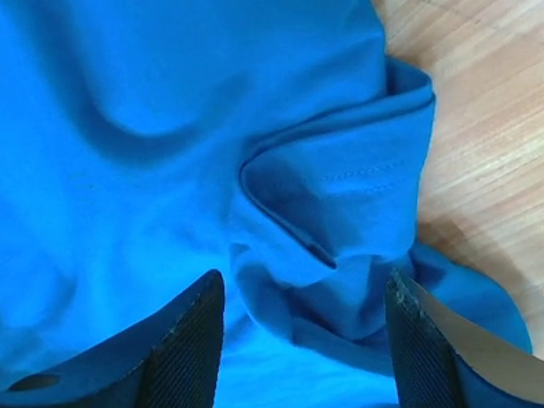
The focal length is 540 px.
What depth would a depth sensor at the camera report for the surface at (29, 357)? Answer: 30.2 cm
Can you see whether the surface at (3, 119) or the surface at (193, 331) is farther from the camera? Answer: the surface at (3, 119)
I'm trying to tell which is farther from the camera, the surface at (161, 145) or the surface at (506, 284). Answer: the surface at (506, 284)
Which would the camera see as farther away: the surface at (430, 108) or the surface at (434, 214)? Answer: the surface at (434, 214)
